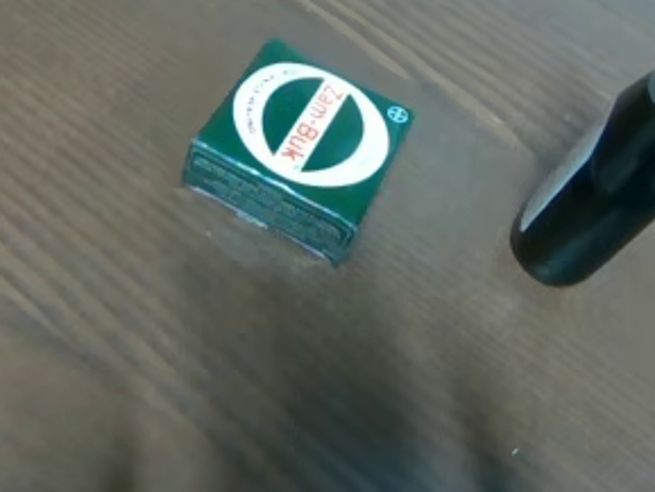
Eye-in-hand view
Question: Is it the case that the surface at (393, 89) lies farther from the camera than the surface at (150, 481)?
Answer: yes

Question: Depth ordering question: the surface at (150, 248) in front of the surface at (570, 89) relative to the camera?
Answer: yes

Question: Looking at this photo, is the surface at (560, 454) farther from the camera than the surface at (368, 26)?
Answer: no

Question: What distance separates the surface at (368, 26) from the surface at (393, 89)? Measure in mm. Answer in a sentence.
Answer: Between the surface at (368, 26) and the surface at (393, 89), the distance is 41 millimeters.

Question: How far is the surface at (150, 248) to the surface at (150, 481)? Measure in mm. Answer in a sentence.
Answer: The vector from the surface at (150, 248) to the surface at (150, 481) has a length of 75 millimeters.

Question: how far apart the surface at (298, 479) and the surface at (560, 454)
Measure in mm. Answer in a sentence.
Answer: From the surface at (298, 479) to the surface at (560, 454) it is 89 millimeters.

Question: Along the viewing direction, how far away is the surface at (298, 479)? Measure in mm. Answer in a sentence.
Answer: The distance from the camera to the surface at (298, 479) is 215 millimeters.

